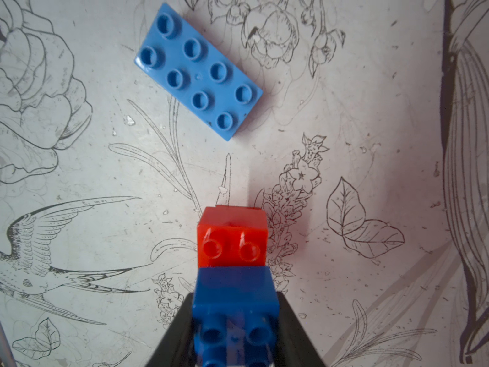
(1) Width of the short blue brick at 180,59 please.
Solution: 3.1 centimeters
(2) Estimate depth: the short blue brick at 180,59.
Solution: 11.0 centimeters
